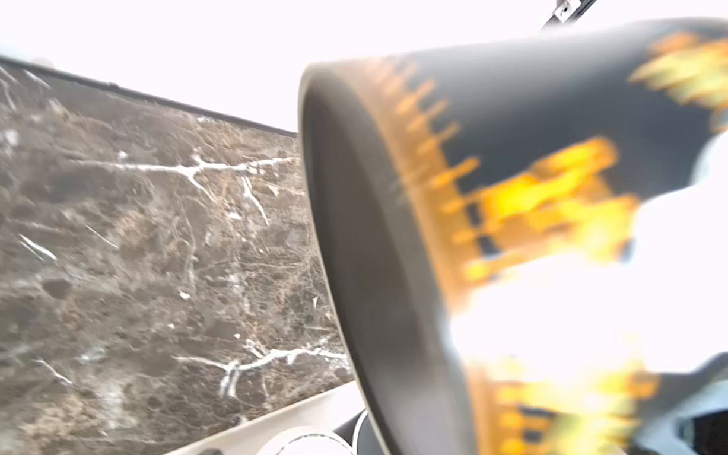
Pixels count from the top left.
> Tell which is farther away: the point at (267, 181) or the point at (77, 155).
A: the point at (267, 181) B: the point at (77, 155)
A
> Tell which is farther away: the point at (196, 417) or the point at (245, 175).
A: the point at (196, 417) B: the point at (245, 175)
B
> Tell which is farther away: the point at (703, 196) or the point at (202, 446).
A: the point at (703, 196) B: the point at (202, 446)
B
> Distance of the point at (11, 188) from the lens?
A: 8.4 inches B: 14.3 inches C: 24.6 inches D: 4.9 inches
B
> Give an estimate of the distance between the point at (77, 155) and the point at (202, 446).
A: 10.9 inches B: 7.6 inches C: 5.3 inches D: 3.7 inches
A
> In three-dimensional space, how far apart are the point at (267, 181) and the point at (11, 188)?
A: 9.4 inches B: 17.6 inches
A
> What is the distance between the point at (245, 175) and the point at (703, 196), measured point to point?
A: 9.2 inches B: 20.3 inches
B
